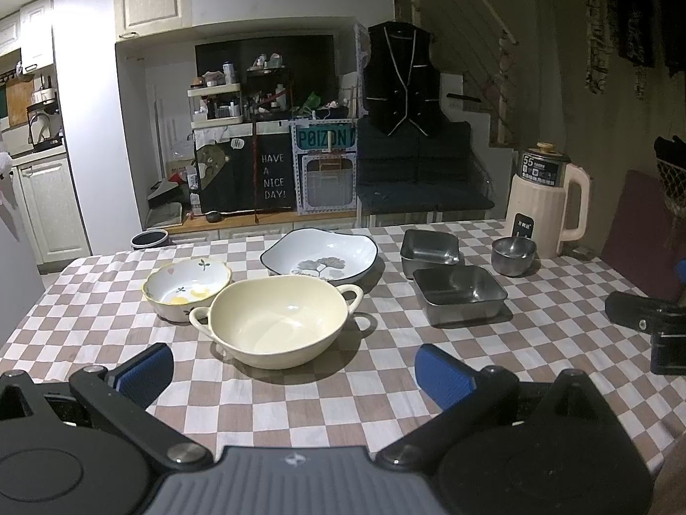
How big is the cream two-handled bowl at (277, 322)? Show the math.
Real size ≈ 18.6 cm
Edges: (199, 330), (350, 315)
Apparent size = √((350 - 199)² + (330 - 315)²) = 152 px
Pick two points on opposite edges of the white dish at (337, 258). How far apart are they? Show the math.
Real size ≈ 19.3 cm
Edges: (268, 248), (372, 263)
Apparent size = √((372 - 268)² + (263 - 248)²) = 105 px
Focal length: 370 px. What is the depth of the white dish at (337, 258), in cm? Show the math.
Depth = focal length · real size / apparent size = 370 · 19.3 / 105 = 68.0 cm
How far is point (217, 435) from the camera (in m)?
0.35
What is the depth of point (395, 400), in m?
0.38
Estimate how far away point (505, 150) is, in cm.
218.7
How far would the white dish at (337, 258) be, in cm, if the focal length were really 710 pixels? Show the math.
Depth = focal length · real size / apparent size = 710 · 19.3 / 105 = 130.5 cm
